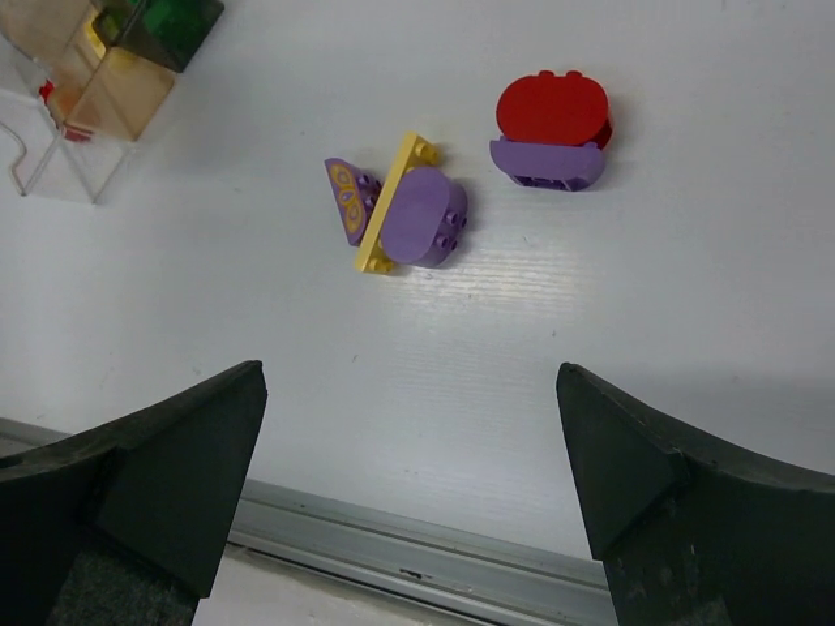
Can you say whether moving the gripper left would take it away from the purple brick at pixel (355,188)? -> No.
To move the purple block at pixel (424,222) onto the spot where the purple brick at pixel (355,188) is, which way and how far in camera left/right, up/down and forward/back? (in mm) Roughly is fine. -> Left: 46 millimeters / up: 26 millimeters / forward: 21 millimeters.
